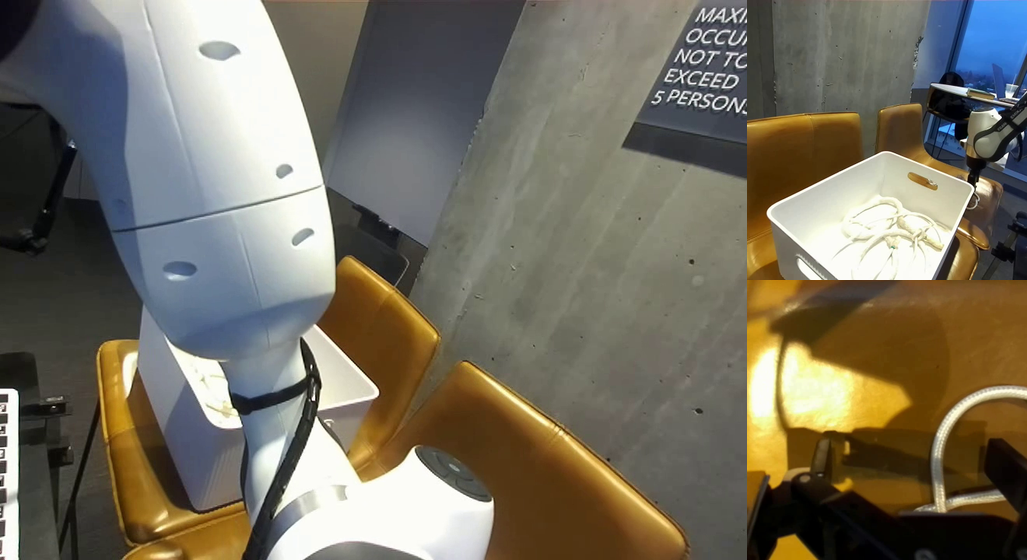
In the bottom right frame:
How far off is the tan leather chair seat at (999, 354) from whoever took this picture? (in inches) 6.3
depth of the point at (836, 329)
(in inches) 6.4
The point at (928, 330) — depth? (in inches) 6.3
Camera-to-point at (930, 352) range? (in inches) 6.4
